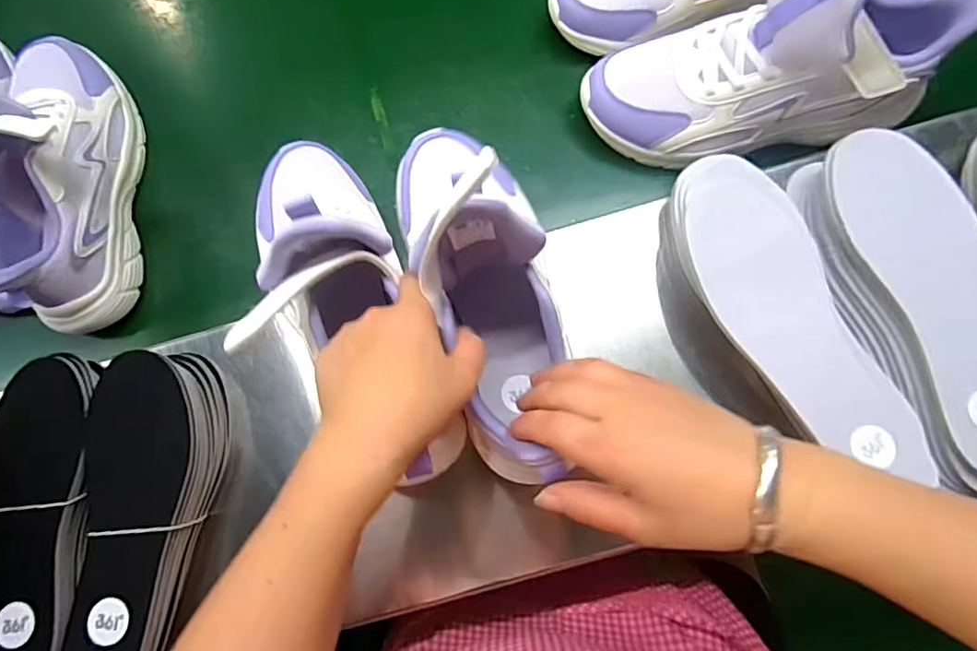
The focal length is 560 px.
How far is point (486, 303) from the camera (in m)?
0.324
